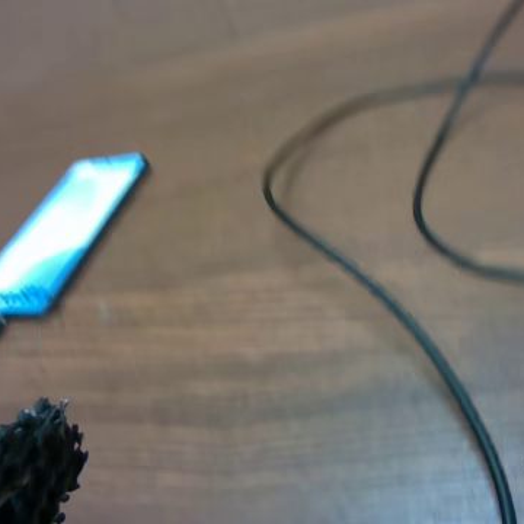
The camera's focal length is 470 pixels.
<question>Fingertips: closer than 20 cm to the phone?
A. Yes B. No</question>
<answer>B</answer>
